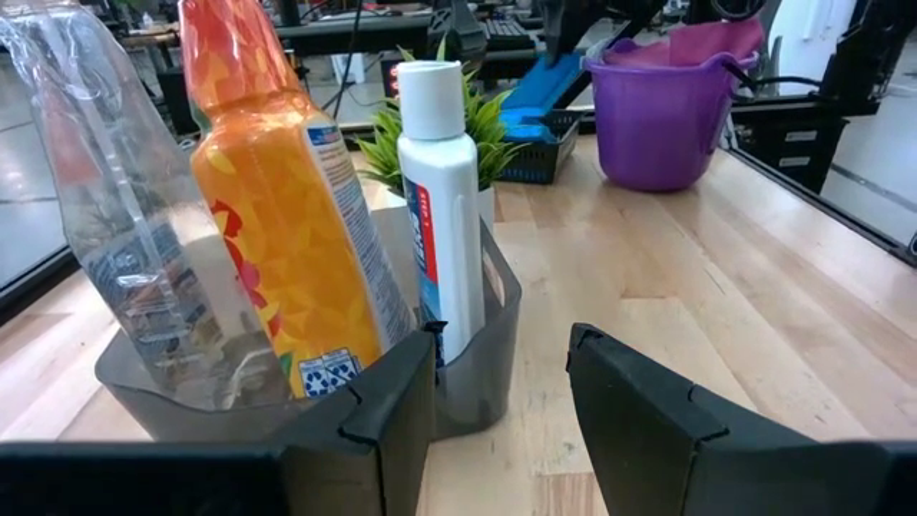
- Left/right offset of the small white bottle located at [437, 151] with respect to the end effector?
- left: 2.0 cm
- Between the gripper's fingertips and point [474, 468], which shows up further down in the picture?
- point [474, 468]
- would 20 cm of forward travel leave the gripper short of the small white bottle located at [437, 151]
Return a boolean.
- false
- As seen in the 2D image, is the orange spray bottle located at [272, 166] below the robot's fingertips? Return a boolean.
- false
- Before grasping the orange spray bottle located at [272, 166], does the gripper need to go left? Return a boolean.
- true
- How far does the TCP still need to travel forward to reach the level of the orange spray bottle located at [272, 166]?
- ~9.6 cm
